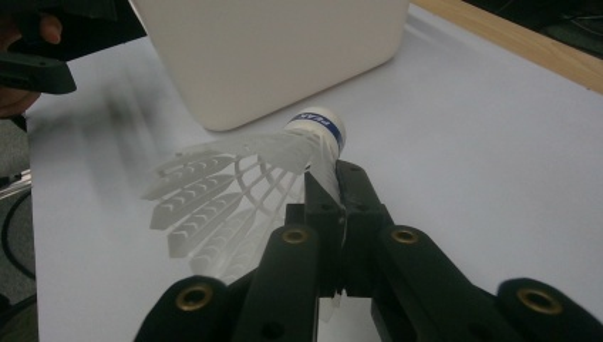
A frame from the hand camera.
How much farther into the scene does the spot at [124, 99] lie than the spot at [295, 52]? Measure in millimeters. Answer in JSON.
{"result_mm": 85}
How much farther into the scene does the spot at [20, 258] lie than the spot at [481, 77]? Measure in millimeters. Answer in JSON.
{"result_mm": 733}
How much farther into the scene does the spot at [553, 267] lie than the spot at [324, 166]? Measure in millimeters. Answer in JSON.
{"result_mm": 89}
Depth to the spot at [117, 97], please. Measure in millimeters. Answer in JSON.
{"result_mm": 350}
